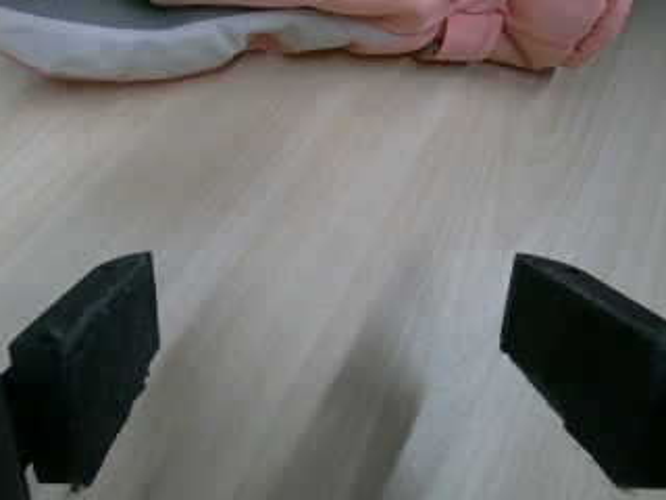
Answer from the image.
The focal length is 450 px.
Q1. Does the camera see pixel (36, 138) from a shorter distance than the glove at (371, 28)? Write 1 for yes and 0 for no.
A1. 1

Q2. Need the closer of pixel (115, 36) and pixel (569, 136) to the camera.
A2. pixel (115, 36)

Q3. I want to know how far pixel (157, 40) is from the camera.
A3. 130 mm

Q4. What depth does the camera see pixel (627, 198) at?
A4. 171 mm

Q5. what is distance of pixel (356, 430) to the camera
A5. 115 mm

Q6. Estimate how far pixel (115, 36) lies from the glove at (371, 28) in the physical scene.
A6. 83 mm

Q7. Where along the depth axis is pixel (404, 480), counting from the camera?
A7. 113 mm

